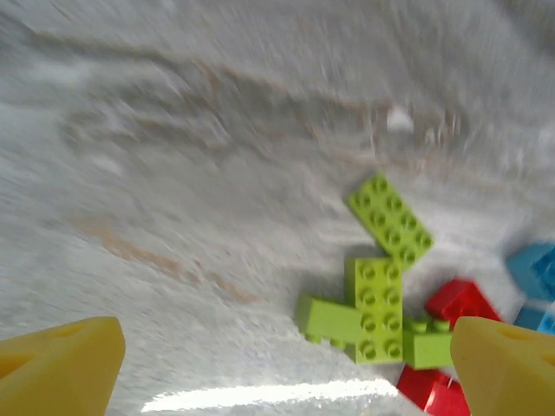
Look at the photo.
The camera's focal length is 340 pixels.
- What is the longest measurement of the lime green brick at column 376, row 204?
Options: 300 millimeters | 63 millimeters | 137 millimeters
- 63 millimeters
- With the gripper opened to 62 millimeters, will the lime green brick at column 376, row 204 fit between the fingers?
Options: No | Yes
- Yes
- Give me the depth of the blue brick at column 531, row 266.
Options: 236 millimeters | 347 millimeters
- 236 millimeters
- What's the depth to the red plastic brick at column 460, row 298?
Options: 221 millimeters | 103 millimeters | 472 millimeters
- 221 millimeters
